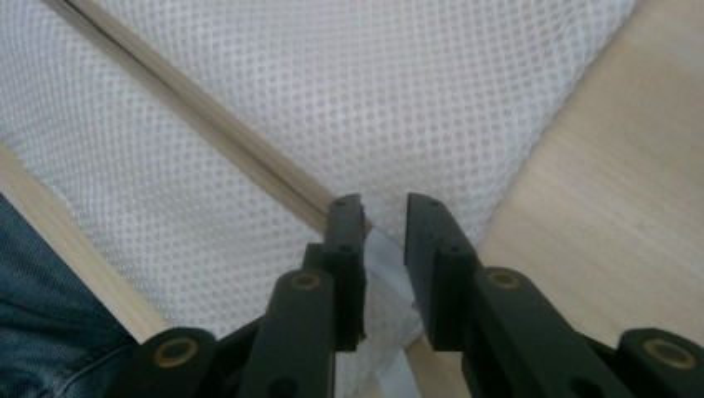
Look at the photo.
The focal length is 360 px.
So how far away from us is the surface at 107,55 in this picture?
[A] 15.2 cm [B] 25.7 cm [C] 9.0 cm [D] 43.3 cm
[A] 15.2 cm
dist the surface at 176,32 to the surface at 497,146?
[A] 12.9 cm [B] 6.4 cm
[A] 12.9 cm
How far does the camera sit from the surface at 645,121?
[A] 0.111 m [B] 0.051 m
[A] 0.111 m
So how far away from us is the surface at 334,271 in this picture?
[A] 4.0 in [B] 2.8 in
[B] 2.8 in
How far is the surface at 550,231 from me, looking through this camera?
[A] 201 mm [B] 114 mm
[B] 114 mm
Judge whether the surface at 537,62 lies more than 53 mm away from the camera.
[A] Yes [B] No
[A] Yes
